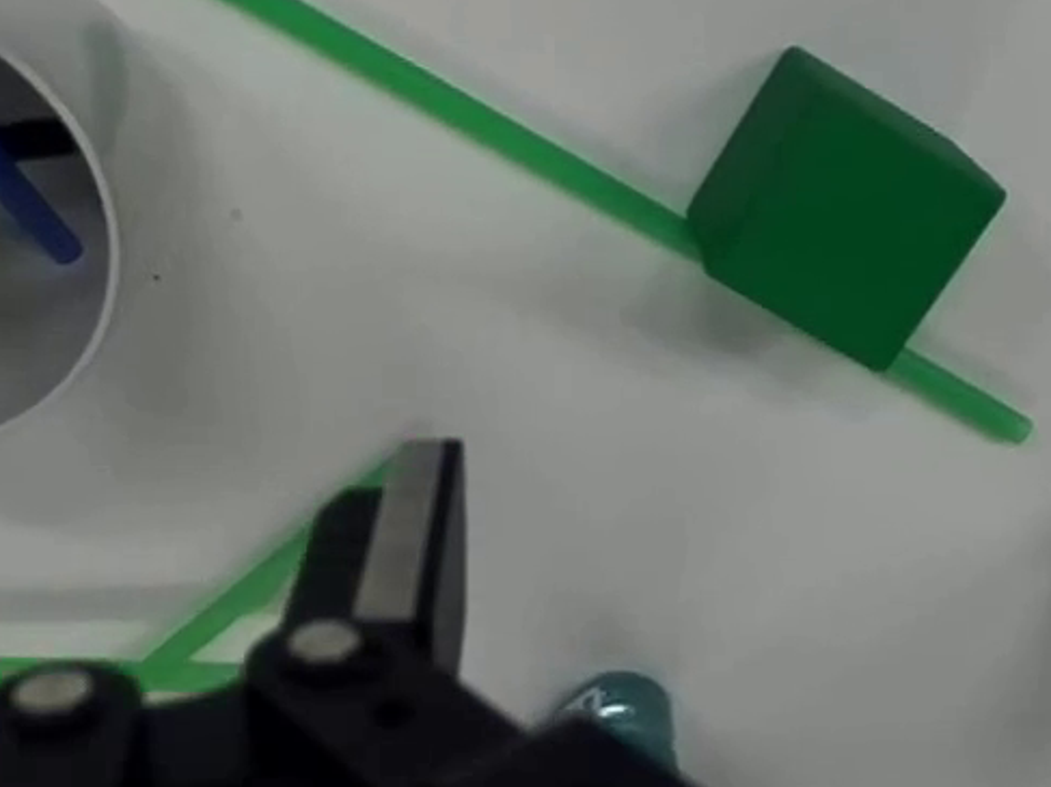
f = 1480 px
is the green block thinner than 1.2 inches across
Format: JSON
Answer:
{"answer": false}
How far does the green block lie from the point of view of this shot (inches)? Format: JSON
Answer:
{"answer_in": 12.7}
